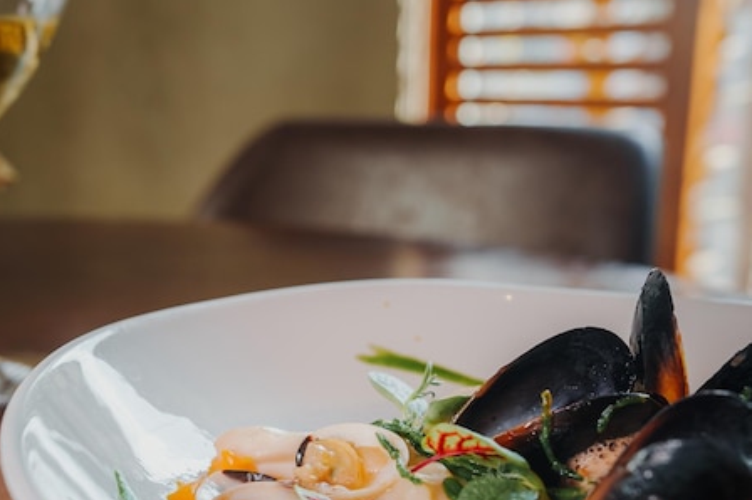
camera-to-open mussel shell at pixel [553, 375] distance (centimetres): 53.1
